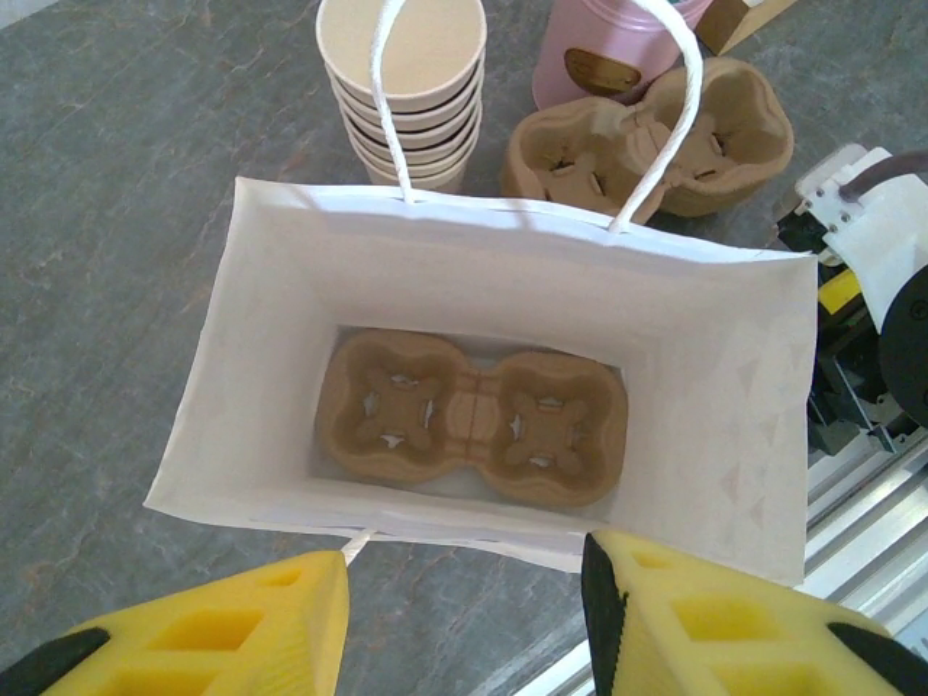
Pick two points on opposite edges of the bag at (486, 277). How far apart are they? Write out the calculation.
Real span ≈ 20.9 cm
Endpoints: (221, 263), (815, 296)
Span in the image = √((815 − 221)² + (296 − 263)²) = 595 px
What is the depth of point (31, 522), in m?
0.425
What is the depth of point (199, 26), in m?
0.510
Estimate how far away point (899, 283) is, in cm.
21.3
